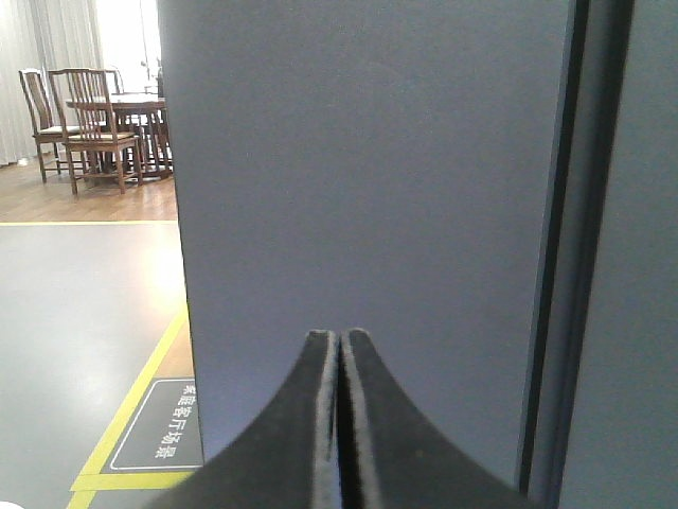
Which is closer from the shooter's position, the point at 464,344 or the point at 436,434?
the point at 436,434

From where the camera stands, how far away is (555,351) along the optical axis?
556 mm

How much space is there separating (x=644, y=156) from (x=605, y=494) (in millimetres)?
389

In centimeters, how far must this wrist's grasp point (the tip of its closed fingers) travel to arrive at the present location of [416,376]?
47.8

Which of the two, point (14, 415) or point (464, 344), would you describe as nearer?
point (464, 344)

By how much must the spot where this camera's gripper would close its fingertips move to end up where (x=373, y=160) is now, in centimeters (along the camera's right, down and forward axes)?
(3.3, -10.3, 38.3)

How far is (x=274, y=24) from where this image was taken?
18.46 inches

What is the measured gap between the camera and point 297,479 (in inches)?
2.48

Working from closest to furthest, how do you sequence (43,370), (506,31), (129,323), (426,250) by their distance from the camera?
(506,31) → (426,250) → (43,370) → (129,323)

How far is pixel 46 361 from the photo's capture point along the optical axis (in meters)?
2.029

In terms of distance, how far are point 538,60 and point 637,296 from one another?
25.7 cm

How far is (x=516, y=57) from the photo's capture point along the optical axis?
1.534 ft

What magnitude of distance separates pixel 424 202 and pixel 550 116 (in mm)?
137

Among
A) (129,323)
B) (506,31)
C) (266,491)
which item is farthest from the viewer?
(129,323)

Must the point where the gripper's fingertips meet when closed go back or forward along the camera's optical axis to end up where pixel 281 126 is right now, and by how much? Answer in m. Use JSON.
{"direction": "forward", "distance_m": 0.376}

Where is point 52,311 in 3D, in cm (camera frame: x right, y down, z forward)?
(-132.4, 34.5, 242.8)

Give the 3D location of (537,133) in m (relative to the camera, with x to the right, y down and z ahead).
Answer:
(0.184, -0.096, 0.486)

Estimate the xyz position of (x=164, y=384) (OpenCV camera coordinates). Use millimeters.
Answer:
(-611, 519, 1839)

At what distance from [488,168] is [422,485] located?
1.533 ft

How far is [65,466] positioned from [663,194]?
5.344 ft

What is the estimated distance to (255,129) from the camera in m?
0.498

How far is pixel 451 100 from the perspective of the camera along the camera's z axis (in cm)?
48.3

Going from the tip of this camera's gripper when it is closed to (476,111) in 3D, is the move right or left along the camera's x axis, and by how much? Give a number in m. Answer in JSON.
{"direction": "right", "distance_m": 0.127}

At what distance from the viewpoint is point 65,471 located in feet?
4.830

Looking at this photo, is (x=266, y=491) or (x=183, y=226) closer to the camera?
(x=266, y=491)

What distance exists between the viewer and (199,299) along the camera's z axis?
0.562 m

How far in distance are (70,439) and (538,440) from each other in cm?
150.3
